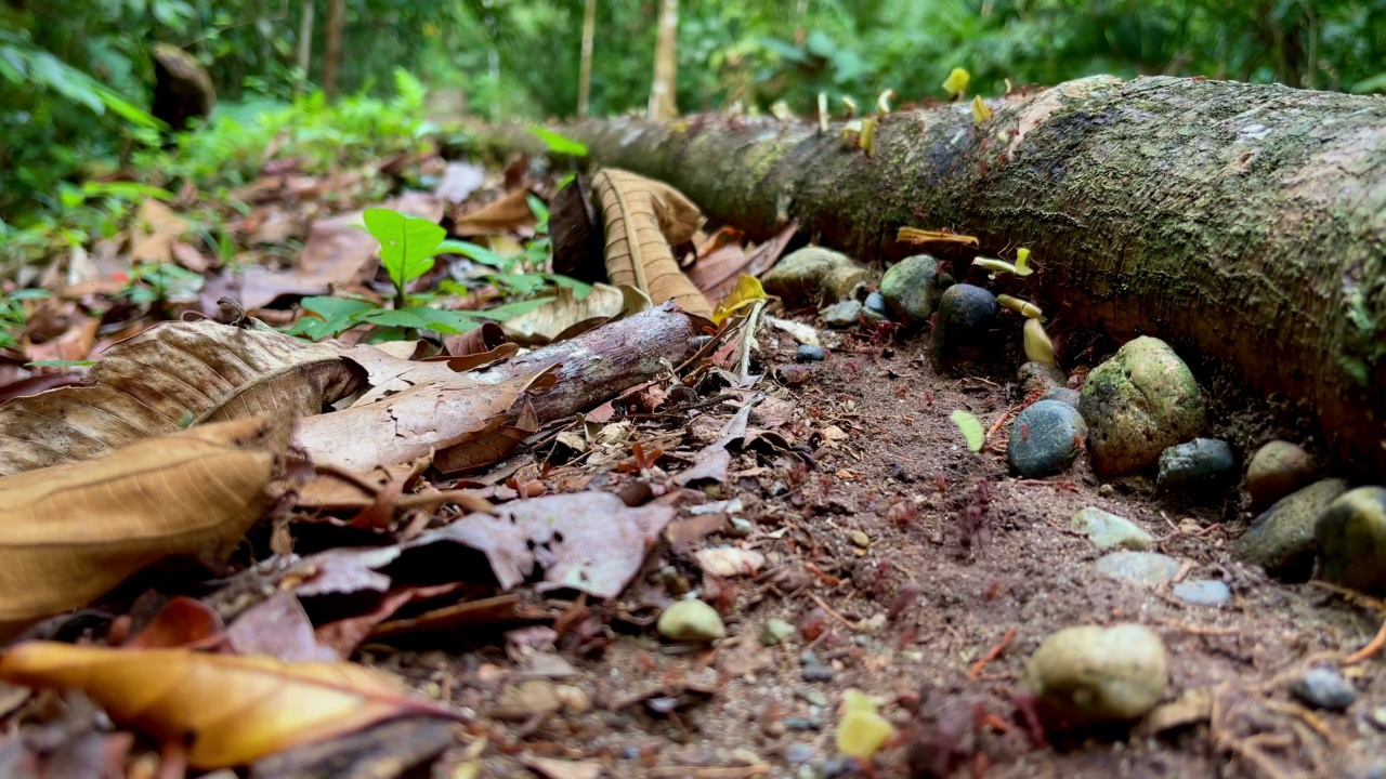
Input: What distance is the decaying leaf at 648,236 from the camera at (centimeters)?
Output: ~66.9 cm
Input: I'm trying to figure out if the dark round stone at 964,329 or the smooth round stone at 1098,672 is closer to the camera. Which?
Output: the smooth round stone
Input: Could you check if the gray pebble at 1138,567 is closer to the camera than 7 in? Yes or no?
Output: no
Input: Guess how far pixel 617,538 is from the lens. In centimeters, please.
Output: ~37.2 cm
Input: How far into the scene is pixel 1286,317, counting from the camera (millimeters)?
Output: ~385 mm
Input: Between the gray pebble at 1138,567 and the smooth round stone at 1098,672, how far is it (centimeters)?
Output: ~8.4 cm
